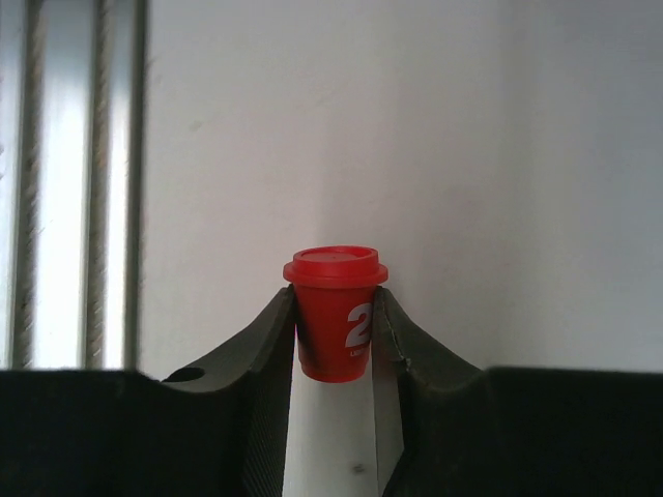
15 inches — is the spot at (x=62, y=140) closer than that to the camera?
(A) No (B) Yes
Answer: B
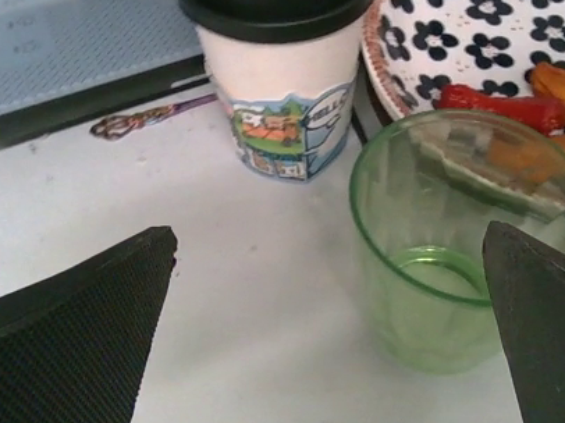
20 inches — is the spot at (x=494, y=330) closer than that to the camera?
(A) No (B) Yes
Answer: B
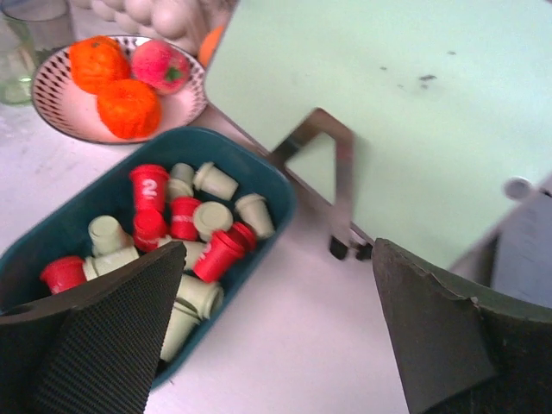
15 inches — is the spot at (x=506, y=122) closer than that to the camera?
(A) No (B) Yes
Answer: B
